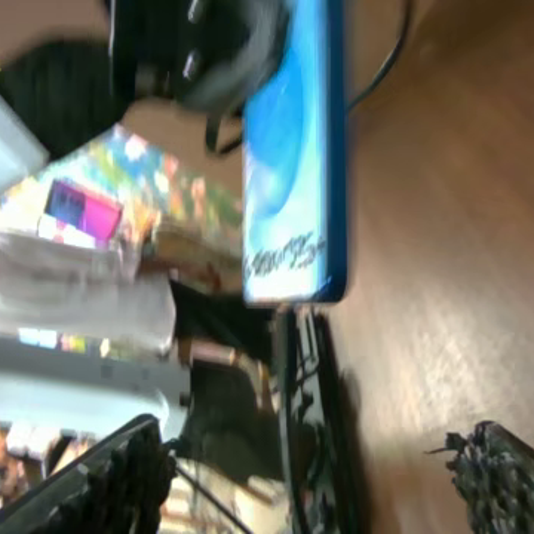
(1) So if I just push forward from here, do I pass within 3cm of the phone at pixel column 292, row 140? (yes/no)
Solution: no
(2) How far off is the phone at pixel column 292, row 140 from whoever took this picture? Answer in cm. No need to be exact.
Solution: Somewhere near 15cm.
